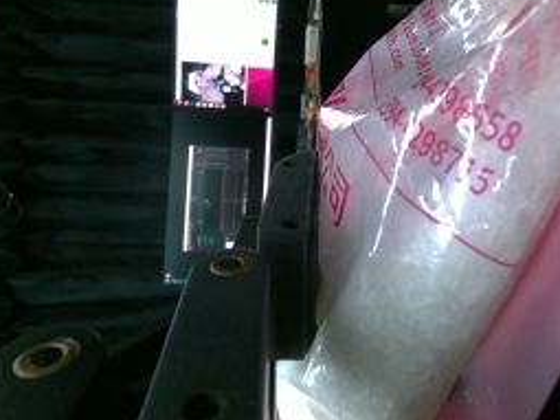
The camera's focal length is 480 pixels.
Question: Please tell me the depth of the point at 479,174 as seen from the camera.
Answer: Looking through the camera, the point at 479,174 is about 6.2 cm away.

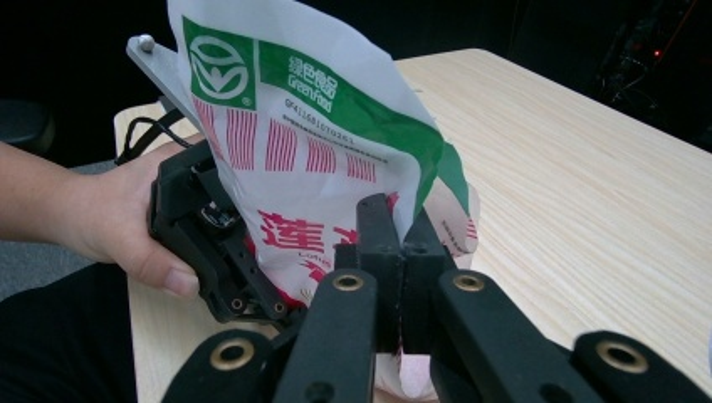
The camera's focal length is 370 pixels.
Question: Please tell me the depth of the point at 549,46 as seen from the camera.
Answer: Looking through the camera, the point at 549,46 is about 141.1 cm away.

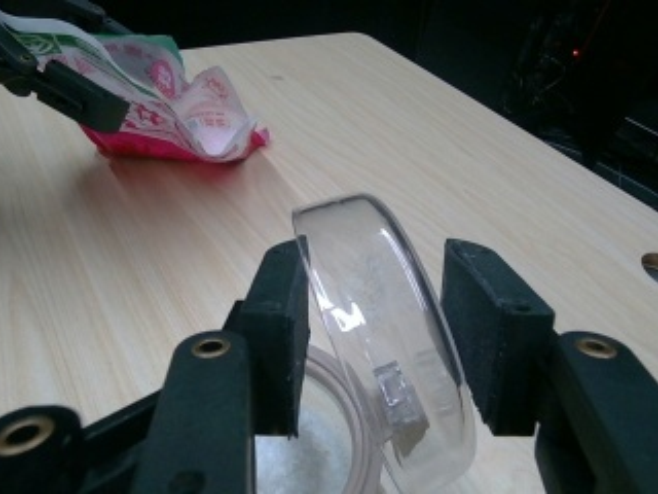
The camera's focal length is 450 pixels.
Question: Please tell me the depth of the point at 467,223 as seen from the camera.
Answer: Looking through the camera, the point at 467,223 is about 39.2 cm away.

